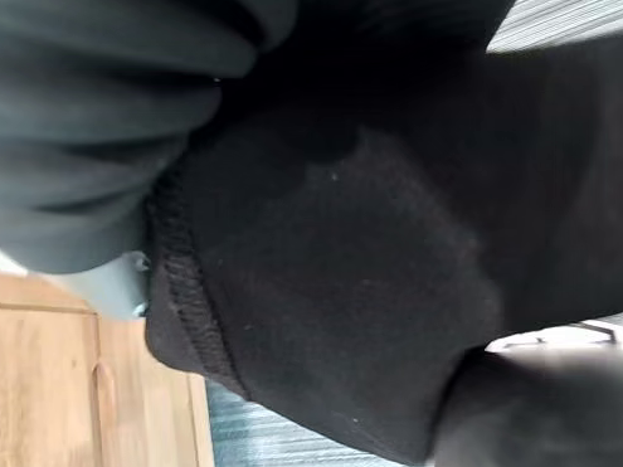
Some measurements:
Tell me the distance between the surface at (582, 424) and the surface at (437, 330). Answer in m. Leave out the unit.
0.031
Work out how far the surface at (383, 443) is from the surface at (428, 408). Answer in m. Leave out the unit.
0.013
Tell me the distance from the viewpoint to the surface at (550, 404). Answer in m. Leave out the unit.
0.069
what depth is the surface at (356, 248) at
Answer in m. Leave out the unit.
0.072
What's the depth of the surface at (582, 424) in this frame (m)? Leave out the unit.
0.070
